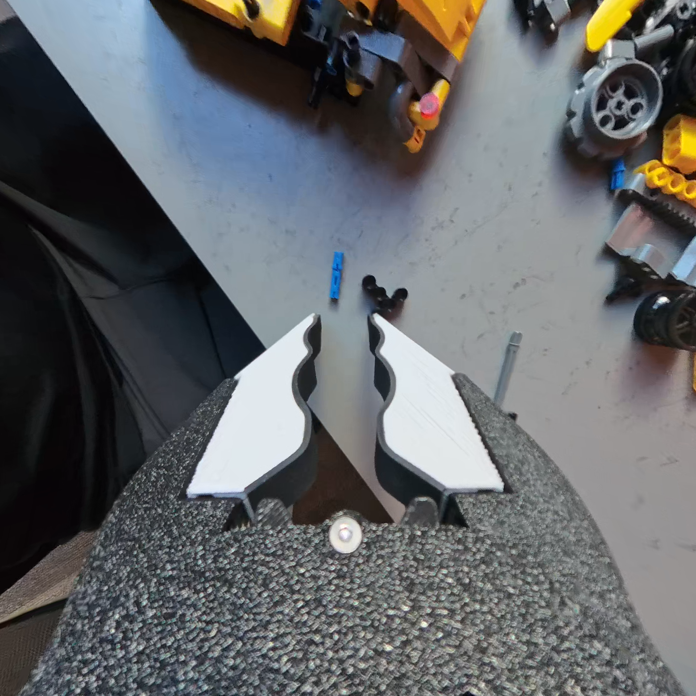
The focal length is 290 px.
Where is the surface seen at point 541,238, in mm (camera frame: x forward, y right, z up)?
(154, 102, 58)

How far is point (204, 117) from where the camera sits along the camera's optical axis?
0.476 ft

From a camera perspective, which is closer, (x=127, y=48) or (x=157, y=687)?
(x=157, y=687)

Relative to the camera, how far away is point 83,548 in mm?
955

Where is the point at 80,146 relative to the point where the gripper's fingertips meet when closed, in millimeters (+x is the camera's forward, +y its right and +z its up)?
(80, -213, 147)

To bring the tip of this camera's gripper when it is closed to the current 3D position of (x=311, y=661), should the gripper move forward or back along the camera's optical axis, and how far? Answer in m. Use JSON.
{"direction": "back", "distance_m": 0.114}

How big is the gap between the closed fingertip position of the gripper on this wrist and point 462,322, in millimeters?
65

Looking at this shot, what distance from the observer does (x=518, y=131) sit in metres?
0.145

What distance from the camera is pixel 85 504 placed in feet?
0.846

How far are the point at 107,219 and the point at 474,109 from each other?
290 millimetres

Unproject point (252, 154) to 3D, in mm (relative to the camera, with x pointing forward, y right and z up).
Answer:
(148, -48, 98)

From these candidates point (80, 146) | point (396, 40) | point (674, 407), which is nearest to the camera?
point (396, 40)

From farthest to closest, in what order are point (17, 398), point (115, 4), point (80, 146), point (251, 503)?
point (80, 146)
point (17, 398)
point (115, 4)
point (251, 503)

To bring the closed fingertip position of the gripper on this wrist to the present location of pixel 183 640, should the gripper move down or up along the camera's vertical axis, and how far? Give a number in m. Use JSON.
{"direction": "down", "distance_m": 0.054}

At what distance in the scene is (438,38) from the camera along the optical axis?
0.112 m

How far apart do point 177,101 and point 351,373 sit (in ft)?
0.534

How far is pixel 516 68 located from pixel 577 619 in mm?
205

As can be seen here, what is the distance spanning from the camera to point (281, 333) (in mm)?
165

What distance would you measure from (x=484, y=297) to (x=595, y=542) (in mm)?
127

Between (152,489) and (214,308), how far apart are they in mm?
251

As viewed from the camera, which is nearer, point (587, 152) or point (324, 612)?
point (324, 612)

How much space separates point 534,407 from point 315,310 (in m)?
0.139

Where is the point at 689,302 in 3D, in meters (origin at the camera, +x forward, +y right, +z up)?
(0.141, 0.165, 0.022)

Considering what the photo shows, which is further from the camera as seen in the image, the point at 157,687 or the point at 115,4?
the point at 115,4

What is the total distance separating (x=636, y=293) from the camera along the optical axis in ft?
0.511

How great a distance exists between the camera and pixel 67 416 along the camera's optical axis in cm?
22.3

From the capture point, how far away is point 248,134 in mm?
147
